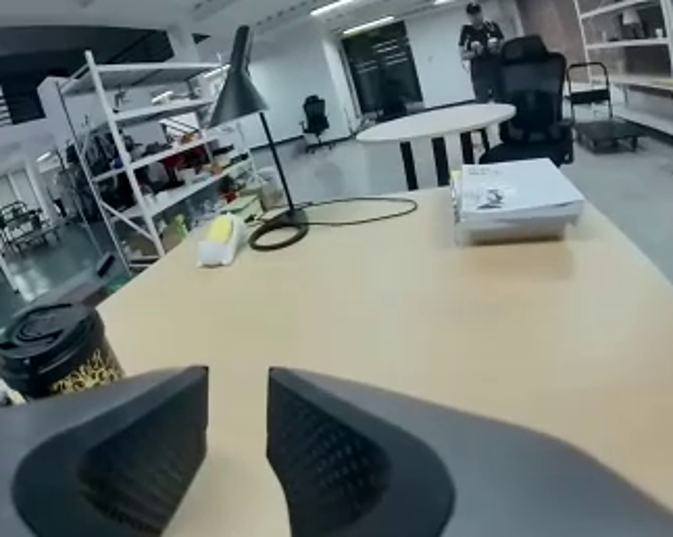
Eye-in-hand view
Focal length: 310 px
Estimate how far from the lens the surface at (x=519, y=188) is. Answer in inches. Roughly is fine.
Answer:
21
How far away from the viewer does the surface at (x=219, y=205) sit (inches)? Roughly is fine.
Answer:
124
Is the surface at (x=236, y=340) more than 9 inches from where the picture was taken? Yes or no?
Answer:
yes
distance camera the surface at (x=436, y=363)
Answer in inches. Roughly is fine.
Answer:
14
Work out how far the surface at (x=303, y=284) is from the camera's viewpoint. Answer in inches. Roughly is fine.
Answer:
21
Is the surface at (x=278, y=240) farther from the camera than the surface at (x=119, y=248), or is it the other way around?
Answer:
surface at (x=119, y=248)
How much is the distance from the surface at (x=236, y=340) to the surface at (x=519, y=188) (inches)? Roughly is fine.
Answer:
20
